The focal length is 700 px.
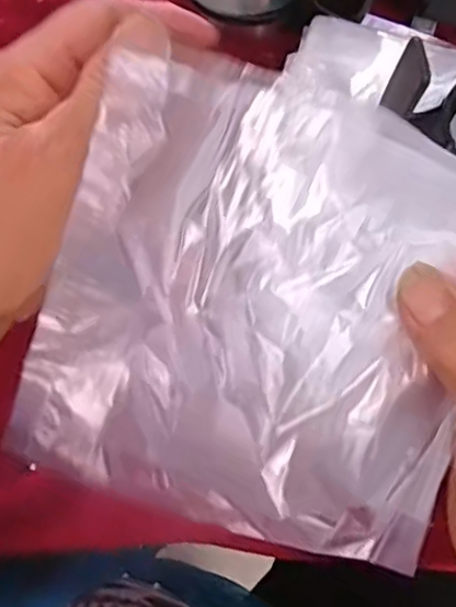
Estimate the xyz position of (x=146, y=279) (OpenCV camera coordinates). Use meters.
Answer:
(-0.027, -0.008, 0.229)

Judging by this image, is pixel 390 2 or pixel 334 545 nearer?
pixel 334 545

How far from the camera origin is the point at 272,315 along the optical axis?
0.24 meters

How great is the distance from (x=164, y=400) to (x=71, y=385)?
0.107 feet

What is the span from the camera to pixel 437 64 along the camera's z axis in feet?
1.16

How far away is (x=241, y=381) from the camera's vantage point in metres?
0.23

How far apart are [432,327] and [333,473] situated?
0.06m

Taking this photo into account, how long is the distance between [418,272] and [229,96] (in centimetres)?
8.2

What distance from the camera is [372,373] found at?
235 millimetres

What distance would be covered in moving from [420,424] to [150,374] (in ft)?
0.31

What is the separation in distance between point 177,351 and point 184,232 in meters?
0.04

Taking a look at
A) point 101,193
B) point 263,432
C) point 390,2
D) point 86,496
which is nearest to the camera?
point 101,193

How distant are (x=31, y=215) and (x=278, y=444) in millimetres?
107

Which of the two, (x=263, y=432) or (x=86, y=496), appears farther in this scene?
(x=86, y=496)

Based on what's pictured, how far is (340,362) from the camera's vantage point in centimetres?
23.5

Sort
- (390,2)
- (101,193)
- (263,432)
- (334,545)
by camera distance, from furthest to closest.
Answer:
(390,2) > (334,545) > (263,432) > (101,193)

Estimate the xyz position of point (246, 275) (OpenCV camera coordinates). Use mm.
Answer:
(6, -10, 239)

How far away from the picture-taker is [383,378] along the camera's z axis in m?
0.24

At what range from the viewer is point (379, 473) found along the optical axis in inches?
9.98

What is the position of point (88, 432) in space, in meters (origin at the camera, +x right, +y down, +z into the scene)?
(-0.050, 0.045, 0.253)

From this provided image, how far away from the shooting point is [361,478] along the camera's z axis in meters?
0.25

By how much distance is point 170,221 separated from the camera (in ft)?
0.73

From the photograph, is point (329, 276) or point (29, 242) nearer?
point (29, 242)
